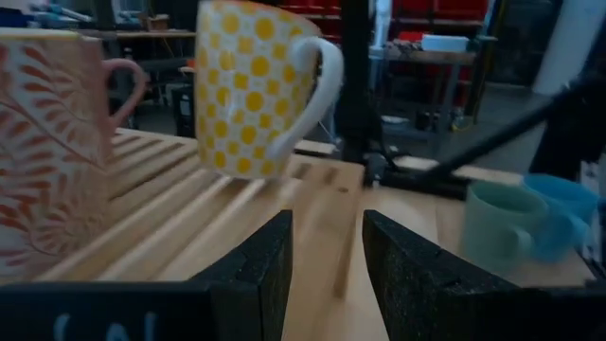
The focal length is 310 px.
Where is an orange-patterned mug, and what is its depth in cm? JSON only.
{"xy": [58, 126], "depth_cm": 13.1}
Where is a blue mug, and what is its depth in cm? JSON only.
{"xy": [566, 223], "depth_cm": 38.2}
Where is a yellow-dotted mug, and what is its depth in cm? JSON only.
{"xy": [259, 43], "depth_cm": 17.3}
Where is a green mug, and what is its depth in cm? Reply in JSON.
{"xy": [490, 213], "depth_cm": 36.6}
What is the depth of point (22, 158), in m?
0.124
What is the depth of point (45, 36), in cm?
12.1
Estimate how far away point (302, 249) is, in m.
0.171
